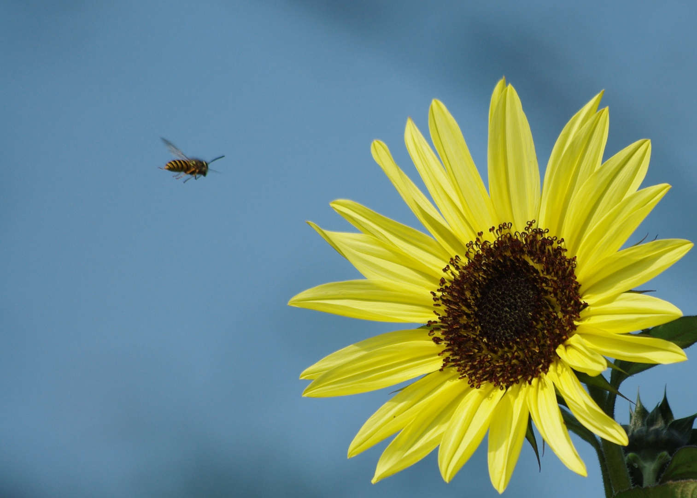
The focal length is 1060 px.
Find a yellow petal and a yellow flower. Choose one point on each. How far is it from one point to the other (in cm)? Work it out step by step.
Yellow petal: at (512, 163), depth ≈ 29.4 cm
Yellow flower: at (498, 292), depth ≈ 31.3 cm
Offset in the image plane ≈ 3.6 cm
Depth offset = 31.3 - 29.4 = 1.9 cm
Straight-line distance = √(offset in the image plane² + depth offset²) = √(3.6² + 1.9²) = 4.1 cm
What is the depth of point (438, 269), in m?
0.31
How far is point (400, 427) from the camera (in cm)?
28.0
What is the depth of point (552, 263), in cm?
29.5
